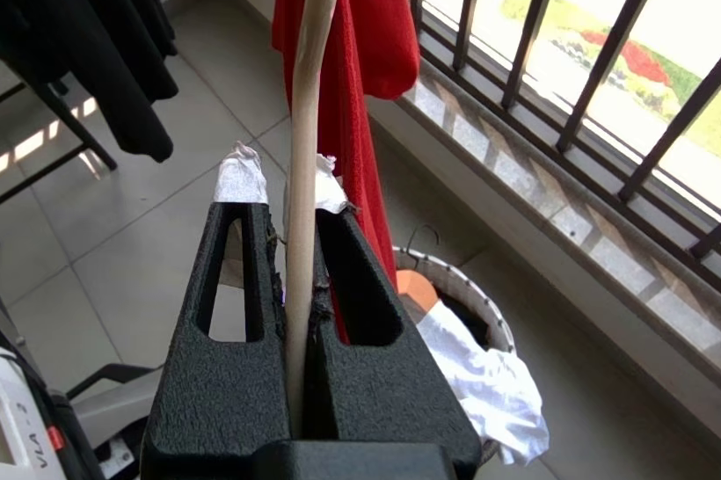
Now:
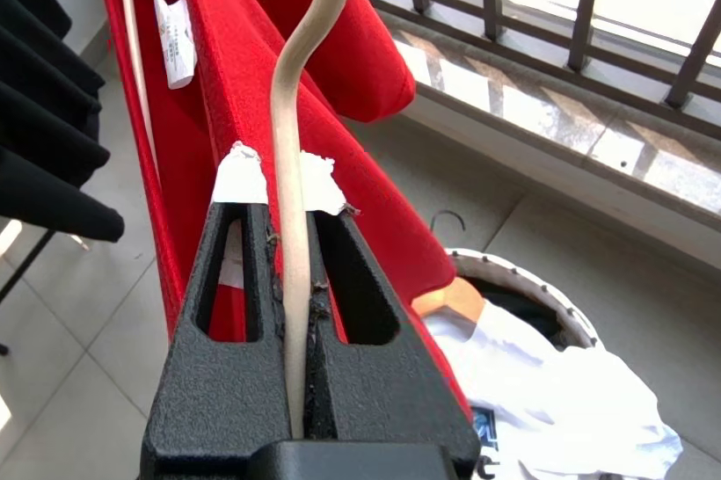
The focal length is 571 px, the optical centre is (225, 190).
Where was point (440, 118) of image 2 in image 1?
[440, 162]
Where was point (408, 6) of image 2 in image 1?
[448, 62]
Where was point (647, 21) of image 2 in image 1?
[624, 130]
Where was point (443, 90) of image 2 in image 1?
[451, 135]
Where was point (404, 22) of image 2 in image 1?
[440, 74]
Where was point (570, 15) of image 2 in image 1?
[567, 109]
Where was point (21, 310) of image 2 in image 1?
[21, 213]
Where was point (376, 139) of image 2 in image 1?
[380, 167]
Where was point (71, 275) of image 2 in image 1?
[77, 196]
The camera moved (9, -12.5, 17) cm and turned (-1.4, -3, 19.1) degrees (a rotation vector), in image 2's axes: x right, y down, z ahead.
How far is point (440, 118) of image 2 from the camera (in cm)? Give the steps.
Same point in image 1: (440, 162)
Lens distortion: small
Without the rotation = (440, 162) rotated by (1.4, 3, -19.1) degrees = (451, 72)
Disparity in y = 72 - 118 = -46 px
Pixels from centre = 72 - 190 = -118 px
Depth = (focal length · move down - pixels from centre · move ahead) / disparity = (571 · (-12.5) - (-118) · 17) / (-46) = (-7137.5 - (-2006)) / (-46) = -5131.5 / (-46) = 111.6 cm
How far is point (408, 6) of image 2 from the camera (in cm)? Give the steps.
Same point in image 1: (448, 62)
Lens distortion: small
Without the rotation = (448, 62) rotated by (1.4, 3, -19.1) degrees = (426, -28)
Disparity in y = -28 - 6 = -34 px
Pixels from centre = -28 - 190 = -218 px
Depth = (focal length · move down - pixels from centre · move ahead) / disparity = (571 · (-12.5) - (-218) · 17) / (-34) = (-7137.5 - (-3706)) / (-34) = -3431.5 / (-34) = 100.9 cm
